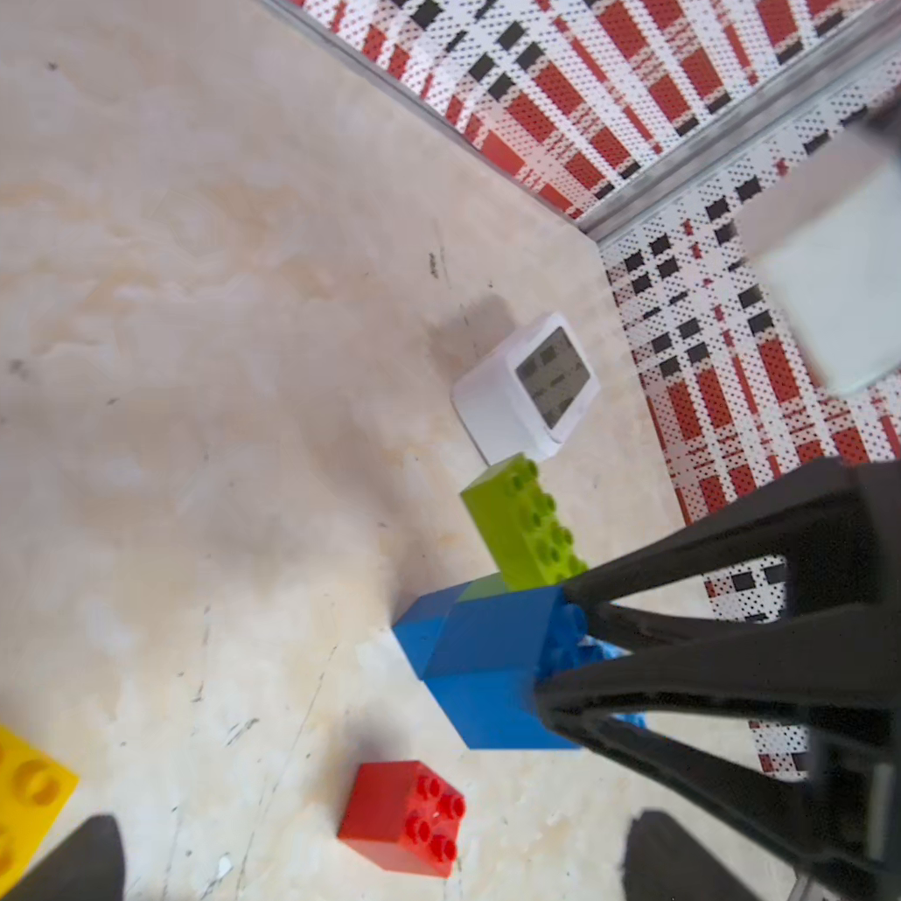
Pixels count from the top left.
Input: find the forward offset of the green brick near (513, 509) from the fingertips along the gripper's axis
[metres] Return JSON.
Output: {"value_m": 0.157}
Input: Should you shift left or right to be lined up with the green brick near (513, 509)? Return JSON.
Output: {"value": "right"}
